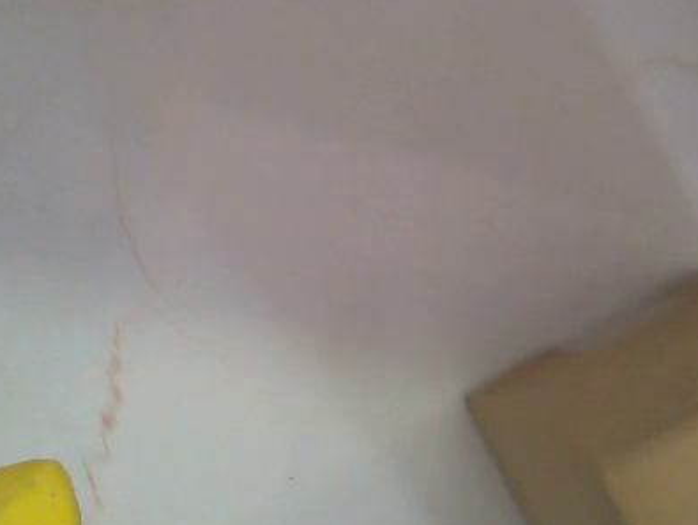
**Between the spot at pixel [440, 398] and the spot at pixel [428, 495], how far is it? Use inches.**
1.6 inches

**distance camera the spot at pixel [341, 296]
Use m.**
0.310 meters

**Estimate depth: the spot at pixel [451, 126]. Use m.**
0.316 meters

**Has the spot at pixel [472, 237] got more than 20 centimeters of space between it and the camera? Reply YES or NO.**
YES

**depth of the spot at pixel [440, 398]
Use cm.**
30.5 centimeters

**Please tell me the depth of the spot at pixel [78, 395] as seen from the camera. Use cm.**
30.8 centimeters

